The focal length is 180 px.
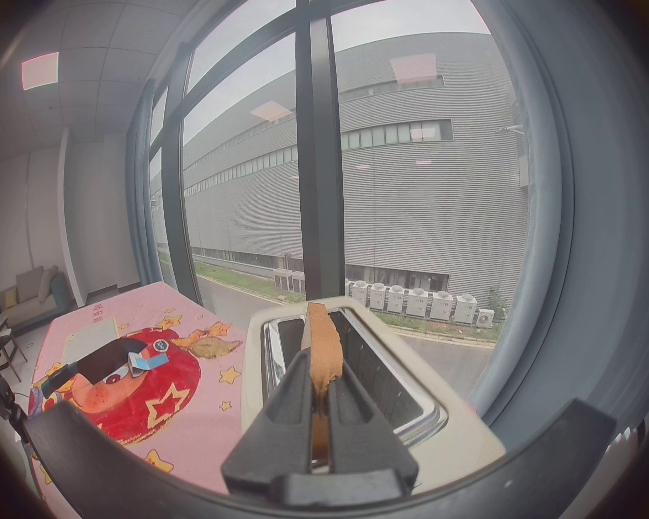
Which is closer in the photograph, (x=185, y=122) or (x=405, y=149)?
(x=405, y=149)

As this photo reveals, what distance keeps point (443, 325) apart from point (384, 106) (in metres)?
0.715

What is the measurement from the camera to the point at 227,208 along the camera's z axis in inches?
38.92

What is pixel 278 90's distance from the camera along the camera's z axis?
64.2 centimetres

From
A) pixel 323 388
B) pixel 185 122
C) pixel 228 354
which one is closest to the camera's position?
pixel 323 388

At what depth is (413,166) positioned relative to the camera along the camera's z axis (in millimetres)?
469

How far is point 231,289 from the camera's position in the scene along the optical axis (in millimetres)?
1167

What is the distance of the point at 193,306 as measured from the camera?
514 millimetres

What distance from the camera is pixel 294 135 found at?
66.8cm

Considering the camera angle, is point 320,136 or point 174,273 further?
point 174,273

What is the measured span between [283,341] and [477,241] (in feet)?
1.786

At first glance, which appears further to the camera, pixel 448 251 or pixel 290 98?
pixel 290 98

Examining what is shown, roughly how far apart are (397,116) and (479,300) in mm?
597

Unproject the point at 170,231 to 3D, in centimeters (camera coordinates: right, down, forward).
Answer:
(-130.0, -23.3, 126.9)

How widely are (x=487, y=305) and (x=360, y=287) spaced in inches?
16.30

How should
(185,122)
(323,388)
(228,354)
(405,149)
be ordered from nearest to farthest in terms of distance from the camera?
(323,388), (228,354), (405,149), (185,122)

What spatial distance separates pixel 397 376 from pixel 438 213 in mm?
493

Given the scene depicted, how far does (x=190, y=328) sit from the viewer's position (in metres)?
0.402

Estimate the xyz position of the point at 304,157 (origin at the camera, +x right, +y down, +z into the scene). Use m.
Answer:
(-0.059, -0.310, 0.515)

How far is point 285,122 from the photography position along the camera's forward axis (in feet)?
2.195

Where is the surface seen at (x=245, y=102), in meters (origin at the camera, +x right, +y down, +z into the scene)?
(-0.412, -0.828, 0.742)

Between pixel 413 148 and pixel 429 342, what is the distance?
0.619m

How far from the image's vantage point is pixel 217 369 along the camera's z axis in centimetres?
28.7
